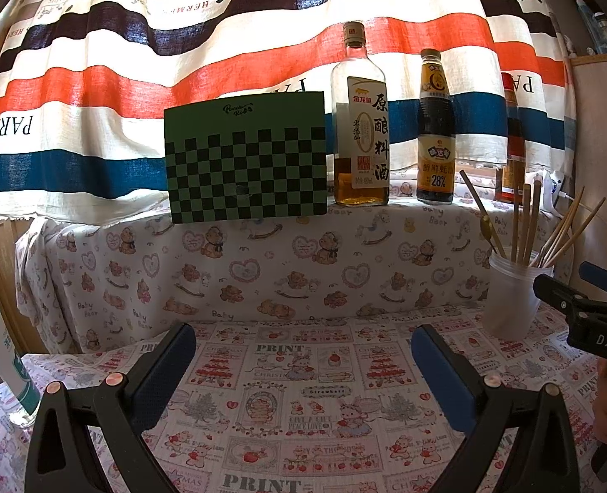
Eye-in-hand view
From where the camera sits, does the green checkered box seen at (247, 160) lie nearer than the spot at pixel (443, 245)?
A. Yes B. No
A. Yes
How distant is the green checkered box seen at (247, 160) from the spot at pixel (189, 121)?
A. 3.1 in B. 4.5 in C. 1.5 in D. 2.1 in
A. 3.1 in
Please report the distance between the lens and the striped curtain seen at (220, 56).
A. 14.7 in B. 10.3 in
B. 10.3 in
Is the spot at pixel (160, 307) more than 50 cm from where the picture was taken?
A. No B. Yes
A. No
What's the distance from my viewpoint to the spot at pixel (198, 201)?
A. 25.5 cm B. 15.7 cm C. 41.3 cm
A. 25.5 cm
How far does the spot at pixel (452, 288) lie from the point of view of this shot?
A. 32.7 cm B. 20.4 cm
A. 32.7 cm
